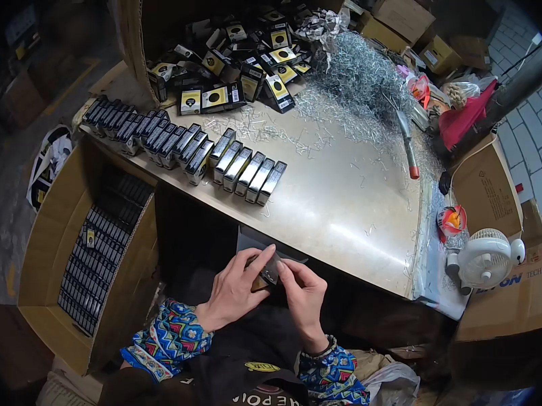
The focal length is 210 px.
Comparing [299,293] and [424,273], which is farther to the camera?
[424,273]

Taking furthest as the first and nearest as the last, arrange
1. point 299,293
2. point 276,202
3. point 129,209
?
point 129,209, point 276,202, point 299,293

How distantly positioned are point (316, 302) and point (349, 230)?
0.195 m

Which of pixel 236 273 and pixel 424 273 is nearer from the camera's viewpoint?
pixel 236 273

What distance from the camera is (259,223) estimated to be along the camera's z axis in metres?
0.385

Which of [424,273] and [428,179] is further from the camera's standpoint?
[428,179]

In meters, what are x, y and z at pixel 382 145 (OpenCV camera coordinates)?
(0.327, -0.170, 0.536)

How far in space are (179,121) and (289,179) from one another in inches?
11.10

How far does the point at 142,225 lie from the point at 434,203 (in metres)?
0.827

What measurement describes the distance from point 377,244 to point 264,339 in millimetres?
380

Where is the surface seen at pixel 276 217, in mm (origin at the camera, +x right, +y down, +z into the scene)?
(11, 28, 396)

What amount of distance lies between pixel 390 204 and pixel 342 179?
0.152 meters

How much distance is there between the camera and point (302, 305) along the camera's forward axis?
0.277 meters

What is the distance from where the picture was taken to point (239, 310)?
29.7 cm

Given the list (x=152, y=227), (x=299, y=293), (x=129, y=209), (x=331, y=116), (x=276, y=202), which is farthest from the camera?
(x=129, y=209)

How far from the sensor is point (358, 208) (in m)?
0.445

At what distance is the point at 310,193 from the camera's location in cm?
43.0

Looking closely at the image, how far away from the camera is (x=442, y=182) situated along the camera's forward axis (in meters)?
0.550

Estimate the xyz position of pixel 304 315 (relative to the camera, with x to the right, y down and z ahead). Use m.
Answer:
(0.050, 0.168, 0.276)

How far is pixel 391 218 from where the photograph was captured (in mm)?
459

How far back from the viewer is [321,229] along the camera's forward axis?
406 millimetres

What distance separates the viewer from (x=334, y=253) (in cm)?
39.7

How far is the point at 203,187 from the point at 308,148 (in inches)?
9.85
